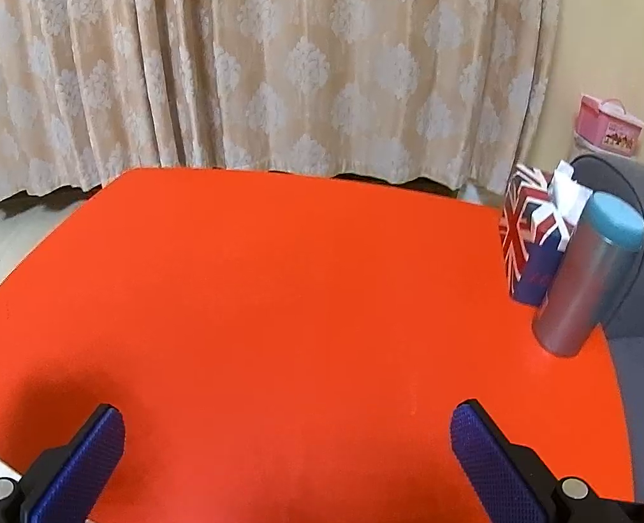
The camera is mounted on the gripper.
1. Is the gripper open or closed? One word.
Open
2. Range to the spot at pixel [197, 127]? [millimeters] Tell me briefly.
Close to 1183 mm.
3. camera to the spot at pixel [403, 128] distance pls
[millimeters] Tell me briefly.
Looks like 1222 mm.
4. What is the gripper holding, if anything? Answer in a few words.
Nothing at all.
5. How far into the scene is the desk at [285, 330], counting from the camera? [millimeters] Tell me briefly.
Roughly 362 mm.
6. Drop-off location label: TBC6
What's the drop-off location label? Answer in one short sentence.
The drop-off location label is TBC6.
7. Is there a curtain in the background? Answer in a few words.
Yes, a patterned curtain.
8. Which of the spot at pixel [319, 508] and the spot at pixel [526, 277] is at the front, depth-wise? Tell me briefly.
Looks like the spot at pixel [319, 508].
